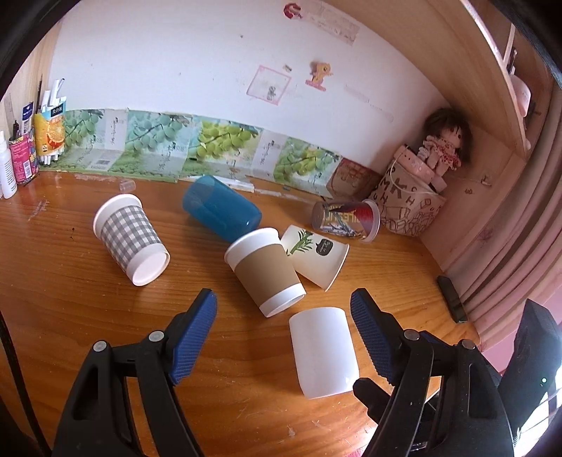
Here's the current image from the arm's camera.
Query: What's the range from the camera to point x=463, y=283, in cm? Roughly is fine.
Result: 46
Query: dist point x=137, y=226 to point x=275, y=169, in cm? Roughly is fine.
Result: 38
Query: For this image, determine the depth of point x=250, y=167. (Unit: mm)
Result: 486
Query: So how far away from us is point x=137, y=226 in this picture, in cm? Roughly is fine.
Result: 18
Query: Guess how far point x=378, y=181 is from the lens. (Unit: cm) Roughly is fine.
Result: 60
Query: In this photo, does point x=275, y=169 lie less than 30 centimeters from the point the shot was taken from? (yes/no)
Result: No
